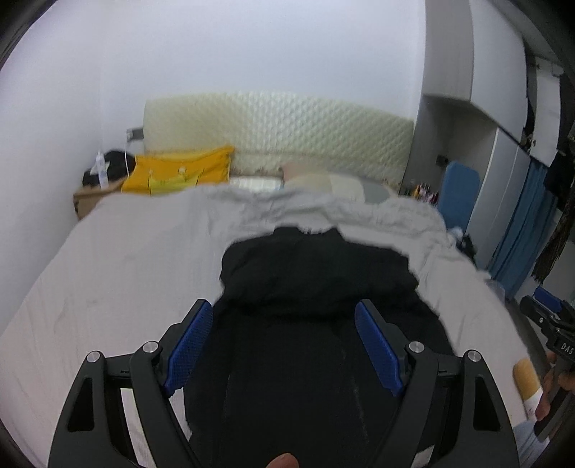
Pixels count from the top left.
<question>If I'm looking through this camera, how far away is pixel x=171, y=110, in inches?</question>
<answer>40.0 in</answer>
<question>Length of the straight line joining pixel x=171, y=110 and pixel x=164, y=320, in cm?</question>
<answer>119.2 cm</answer>
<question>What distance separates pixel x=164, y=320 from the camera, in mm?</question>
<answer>413 mm</answer>
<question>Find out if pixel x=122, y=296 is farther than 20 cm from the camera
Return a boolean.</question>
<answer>true</answer>
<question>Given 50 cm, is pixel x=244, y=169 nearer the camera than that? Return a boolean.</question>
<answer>false</answer>
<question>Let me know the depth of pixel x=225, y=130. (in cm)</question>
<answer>112.4 cm</answer>
